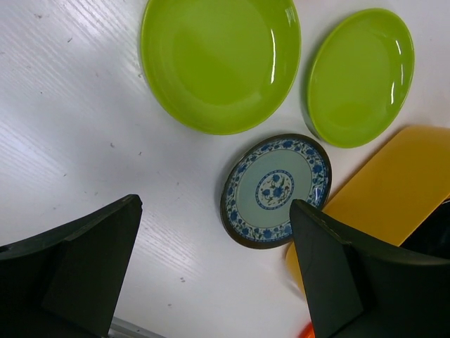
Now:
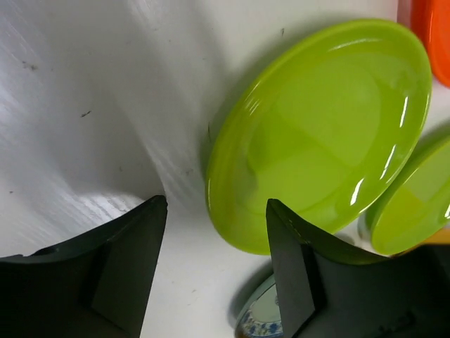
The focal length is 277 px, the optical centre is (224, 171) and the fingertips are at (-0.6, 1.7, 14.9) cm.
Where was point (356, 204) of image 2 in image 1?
[276, 81]
